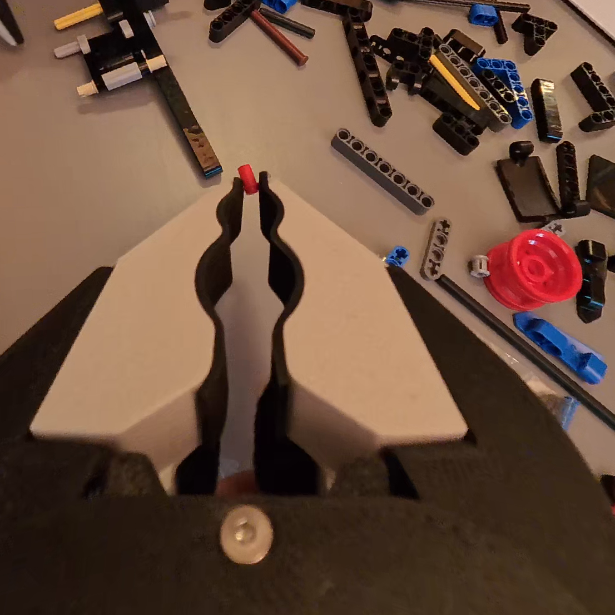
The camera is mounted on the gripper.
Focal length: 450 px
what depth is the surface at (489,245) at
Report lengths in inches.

8.5 in

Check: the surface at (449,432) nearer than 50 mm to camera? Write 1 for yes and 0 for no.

0

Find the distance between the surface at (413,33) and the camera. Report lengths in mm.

236 mm

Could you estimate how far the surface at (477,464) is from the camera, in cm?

6.9 cm

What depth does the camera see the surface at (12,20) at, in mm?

156 mm

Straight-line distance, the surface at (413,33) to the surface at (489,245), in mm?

127 mm

